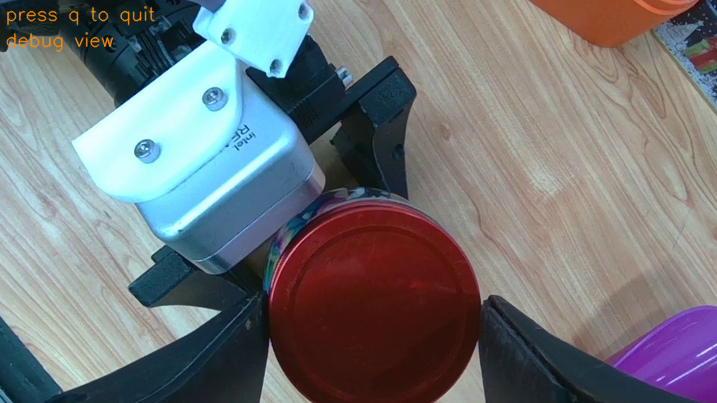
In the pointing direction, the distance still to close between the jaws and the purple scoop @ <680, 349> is 4.3 cm.
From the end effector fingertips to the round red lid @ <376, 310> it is 1.0 cm.
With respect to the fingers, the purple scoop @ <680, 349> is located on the right.
